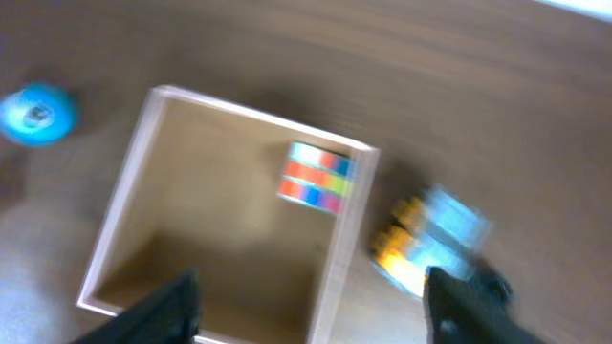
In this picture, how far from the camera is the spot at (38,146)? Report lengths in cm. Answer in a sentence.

From the lens, the spot at (38,146) is about 35.4 centimeters away.

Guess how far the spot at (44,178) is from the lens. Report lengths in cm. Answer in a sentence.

Looking through the camera, the spot at (44,178) is about 34.9 centimeters away.

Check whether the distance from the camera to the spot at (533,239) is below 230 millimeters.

No.

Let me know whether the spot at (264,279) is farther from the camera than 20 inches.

No.

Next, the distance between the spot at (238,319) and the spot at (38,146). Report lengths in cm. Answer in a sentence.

The vector from the spot at (238,319) to the spot at (38,146) has a length of 30.2 centimeters.

